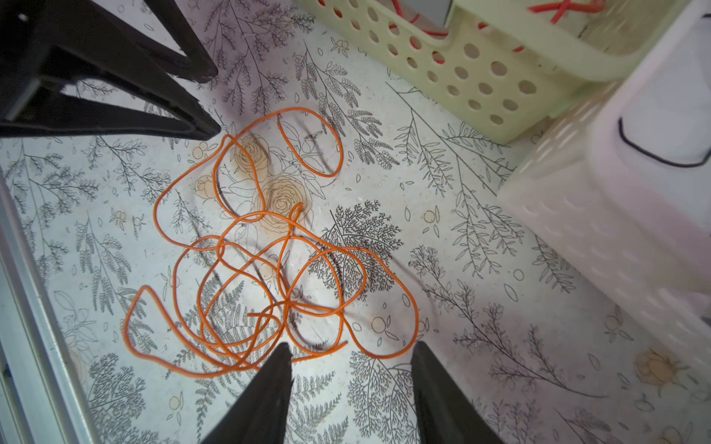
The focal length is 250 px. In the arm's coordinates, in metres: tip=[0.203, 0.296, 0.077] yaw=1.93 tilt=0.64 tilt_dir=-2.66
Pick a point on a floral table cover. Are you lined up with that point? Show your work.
Floral table cover: at (559, 369)
Spot straight below the gripper: (357, 318)
Error right in the image ≈ 0.118 m
Error up in the image ≈ -0.025 m
Image right, in the arm's axes = (cos(yaw), sin(yaw)) = (cos(1.93), sin(1.93)) = (-0.352, 0.936)
Image up, in the arm's axes = (-sin(yaw), cos(yaw)) = (-0.936, -0.352)
Move = error right · image right + error up · image up = 0.118 · (-0.352, 0.936) + (-0.025) · (-0.936, -0.352) = (-0.018, 0.119) m
New position = tip + move = (0.203, 0.296) + (-0.018, 0.119) = (0.185, 0.415) m
Length of the move = √((-0.018)² + 0.119²) = 0.120 m
Lined up (within 0.02 m)? 0.120 ≥ 0.02, so no
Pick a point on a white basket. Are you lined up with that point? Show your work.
White basket: at (635, 245)
Spot straight below the gripper: (357, 318)
Error right in the image ≈ 0.107 m
Error up in the image ≈ 0.038 m
Image right, in the arm's axes = (cos(yaw), sin(yaw)) = (cos(1.93), sin(1.93)) = (-0.352, 0.936)
Image up, in the arm's axes = (-sin(yaw), cos(yaw)) = (-0.936, -0.352)
Move = error right · image right + error up · image up = 0.107 · (-0.352, 0.936) + 0.038 · (-0.936, -0.352) = (-0.073, 0.087) m
New position = tip + move = (0.203, 0.296) + (-0.073, 0.087) = (0.130, 0.383) m
Length of the move = √((-0.073)² + 0.087²) = 0.114 m
Lined up (within 0.02 m)? 0.114 ≥ 0.02, so no
